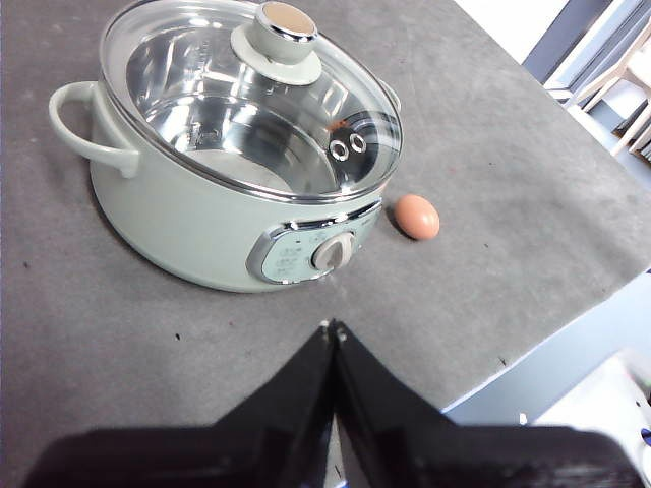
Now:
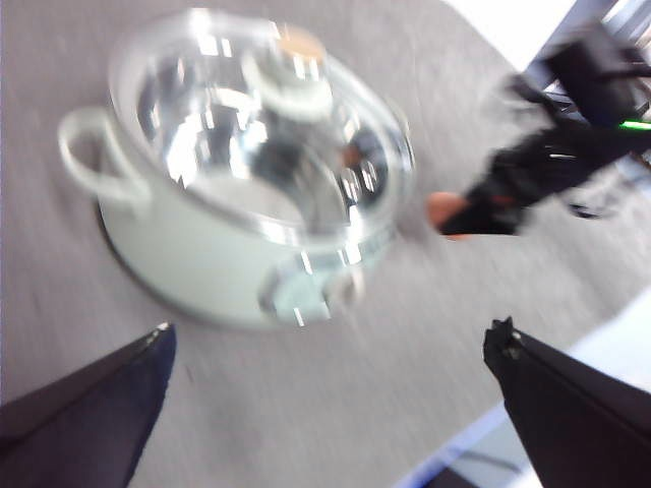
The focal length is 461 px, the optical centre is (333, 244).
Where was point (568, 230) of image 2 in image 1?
[560, 213]
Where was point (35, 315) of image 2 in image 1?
[29, 280]
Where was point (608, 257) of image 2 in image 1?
[601, 240]
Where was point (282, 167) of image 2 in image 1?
[272, 145]
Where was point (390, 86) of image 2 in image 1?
[384, 73]
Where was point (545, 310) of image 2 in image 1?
[536, 288]
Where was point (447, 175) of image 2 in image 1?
[440, 158]
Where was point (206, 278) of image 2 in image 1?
[195, 242]
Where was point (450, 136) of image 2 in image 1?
[443, 122]
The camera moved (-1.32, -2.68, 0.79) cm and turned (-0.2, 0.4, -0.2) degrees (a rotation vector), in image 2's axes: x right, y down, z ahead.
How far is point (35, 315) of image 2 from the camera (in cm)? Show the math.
Match in image 1: (29, 280)
Lens distortion: small
Corrected for the turn = (29, 280) rotated by (0.2, -0.4, 0.2) degrees = (24, 277)
Shift in y = 277 − 315 = -38 px
Pixels from centre = 277 − 244 = 33 px
Depth = (focal length × move down − pixels from centre × move ahead) ÷ shift = (461 × (-2.68) − 33 × 0.79) ÷ (-38) = (-1235.48 − 26.07) ÷ (-38) = -1261.55 ÷ (-38) = 33.2 cm
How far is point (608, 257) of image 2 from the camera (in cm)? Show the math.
Match in image 1: (601, 240)
Lens distortion: small
Corrected for the turn = (601, 240) rotated by (0.2, -0.4, 0.2) degrees = (597, 239)
Shift in y = 239 − 257 = -18 px
Pixels from centre = 239 − 244 = -5 px
Depth = (focal length × move down − pixels from centre × move ahead) ÷ shift = (461 × (-2.68) − (-5) × 0.79) ÷ (-18) = (-1235.48 − (-3.95)) ÷ (-18) = -1231.53 ÷ (-18) = 68.4 cm
